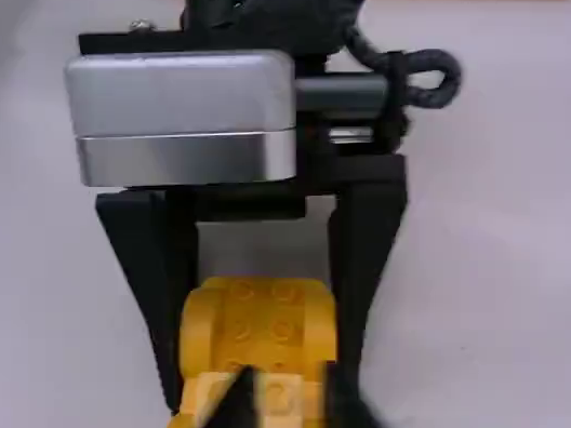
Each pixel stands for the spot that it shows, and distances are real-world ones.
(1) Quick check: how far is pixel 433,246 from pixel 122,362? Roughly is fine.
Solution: 15 cm.
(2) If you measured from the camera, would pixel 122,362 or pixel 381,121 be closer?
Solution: Pixel 381,121.
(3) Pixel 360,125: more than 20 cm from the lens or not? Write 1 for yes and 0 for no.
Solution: 0
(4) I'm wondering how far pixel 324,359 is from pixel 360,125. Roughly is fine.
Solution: 8 cm.
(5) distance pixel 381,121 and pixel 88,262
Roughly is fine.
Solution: 15 cm.
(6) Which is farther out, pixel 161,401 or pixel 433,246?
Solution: Pixel 433,246.
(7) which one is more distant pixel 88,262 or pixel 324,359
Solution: Pixel 88,262.
